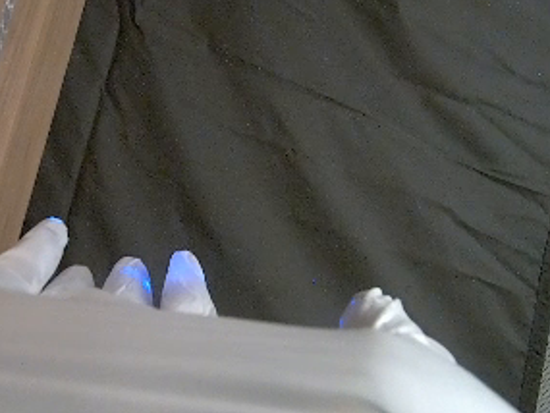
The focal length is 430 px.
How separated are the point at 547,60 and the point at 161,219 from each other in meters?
0.691

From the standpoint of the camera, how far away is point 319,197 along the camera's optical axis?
25.95 inches

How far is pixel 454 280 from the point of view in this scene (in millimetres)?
741

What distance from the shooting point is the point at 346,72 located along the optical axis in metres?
0.704

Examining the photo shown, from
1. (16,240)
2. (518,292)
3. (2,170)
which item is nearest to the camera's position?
(2,170)

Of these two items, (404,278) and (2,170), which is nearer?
(2,170)

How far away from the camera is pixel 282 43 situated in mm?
664

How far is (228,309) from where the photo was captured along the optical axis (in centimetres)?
57.9

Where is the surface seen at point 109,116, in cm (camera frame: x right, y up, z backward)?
(-21.9, 11.1, -54.0)

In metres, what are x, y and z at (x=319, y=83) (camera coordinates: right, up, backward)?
(0.055, 0.164, -0.682)

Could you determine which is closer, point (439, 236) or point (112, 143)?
point (112, 143)

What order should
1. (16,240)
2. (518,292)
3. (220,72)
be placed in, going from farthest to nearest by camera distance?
(518,292), (220,72), (16,240)

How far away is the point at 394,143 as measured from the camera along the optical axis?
2.375ft

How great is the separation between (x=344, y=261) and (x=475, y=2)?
17.81 inches

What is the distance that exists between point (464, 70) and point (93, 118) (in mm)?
584

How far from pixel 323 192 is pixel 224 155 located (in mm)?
154

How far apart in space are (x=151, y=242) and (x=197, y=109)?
183mm

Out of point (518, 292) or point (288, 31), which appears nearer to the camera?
point (288, 31)

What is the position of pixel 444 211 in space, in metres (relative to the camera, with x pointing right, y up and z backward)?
(0.243, -0.010, -0.748)

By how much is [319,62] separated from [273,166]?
0.540 feet

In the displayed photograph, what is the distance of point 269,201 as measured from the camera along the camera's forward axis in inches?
24.61

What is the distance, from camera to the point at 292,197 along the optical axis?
0.641m

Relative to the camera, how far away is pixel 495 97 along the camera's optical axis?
2.668 ft
